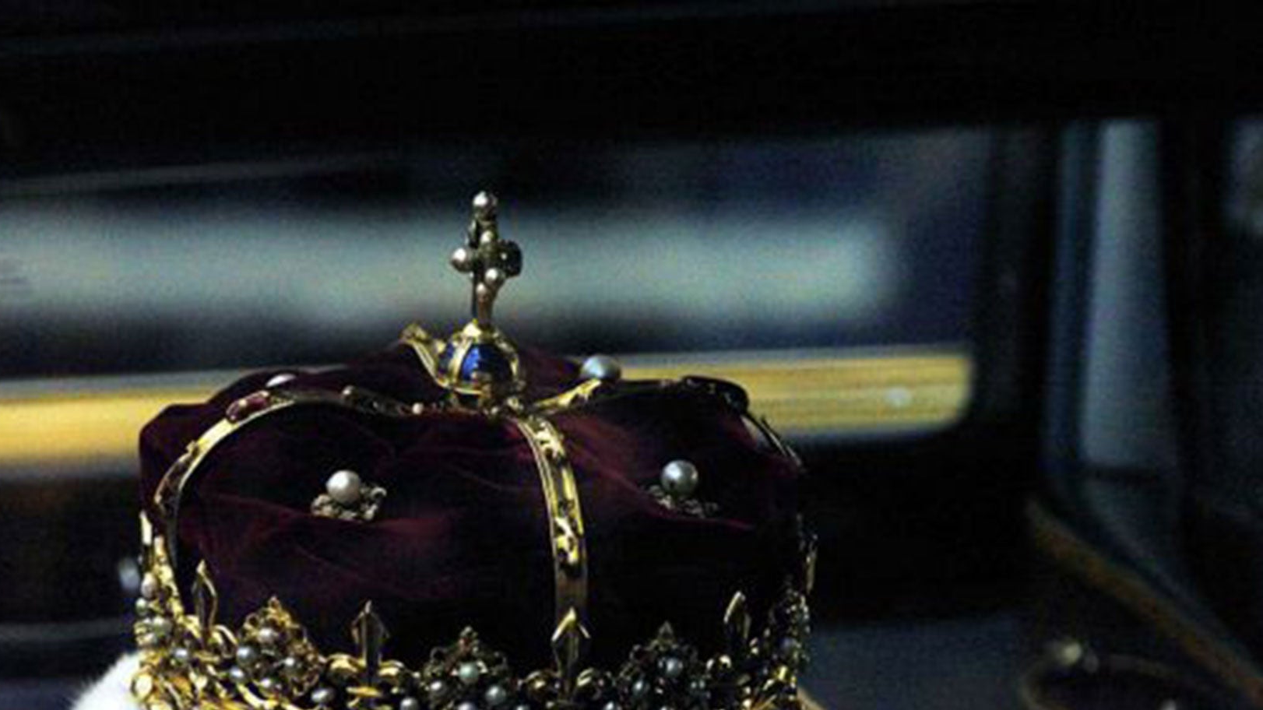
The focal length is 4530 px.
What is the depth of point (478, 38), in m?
0.944
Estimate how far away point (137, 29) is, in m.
0.934
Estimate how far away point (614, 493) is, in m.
1.326
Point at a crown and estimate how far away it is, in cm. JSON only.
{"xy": [471, 573], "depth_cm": 131.4}
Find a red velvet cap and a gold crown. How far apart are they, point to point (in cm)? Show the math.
Red velvet cap: at (480, 511), depth ≈ 131.8 cm
Gold crown: at (462, 680), depth ≈ 132.1 cm
Difference in the image plane ≈ 4.9 cm
Depth difference = 132.1 − 131.8 = 0.3 cm
Distance = √(difference in the image plane² + depth difference²) = √(4.9² + 0.3²) = 4.9 cm
